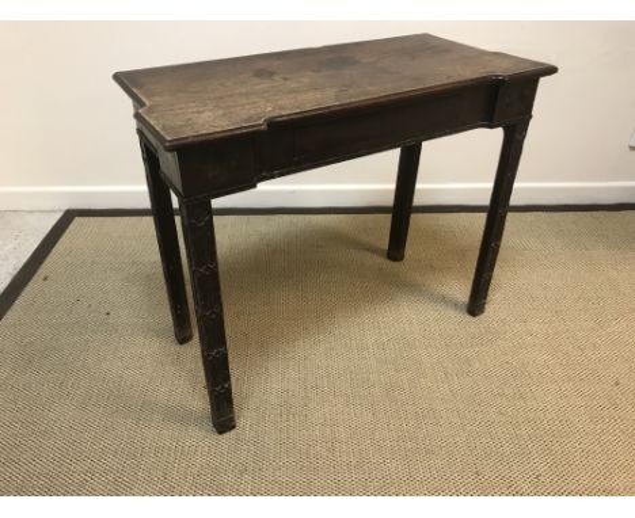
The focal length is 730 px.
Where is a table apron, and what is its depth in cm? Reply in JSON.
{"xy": [337, 136], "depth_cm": 179.8}
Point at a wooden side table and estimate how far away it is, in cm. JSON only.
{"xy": [314, 132], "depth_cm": 176.0}
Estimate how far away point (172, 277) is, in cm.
222.0
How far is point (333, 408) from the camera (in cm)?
213.9
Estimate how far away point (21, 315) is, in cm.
248.6
